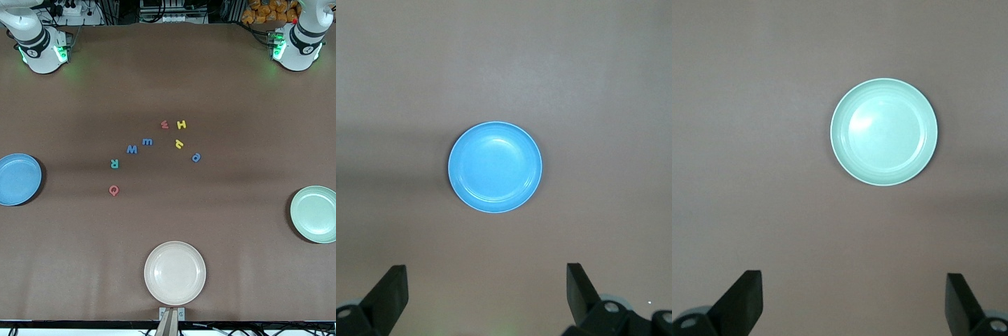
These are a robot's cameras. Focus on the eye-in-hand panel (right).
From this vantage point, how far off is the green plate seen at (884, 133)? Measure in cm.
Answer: Around 59.5 cm.
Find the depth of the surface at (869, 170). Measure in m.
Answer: Maybe 0.604 m.
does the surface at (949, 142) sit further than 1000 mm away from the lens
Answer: no
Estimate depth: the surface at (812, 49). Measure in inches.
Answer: It's 23.8 in away.
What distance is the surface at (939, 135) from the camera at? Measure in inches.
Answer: Approximately 22.9 in.
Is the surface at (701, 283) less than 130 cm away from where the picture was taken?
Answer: yes
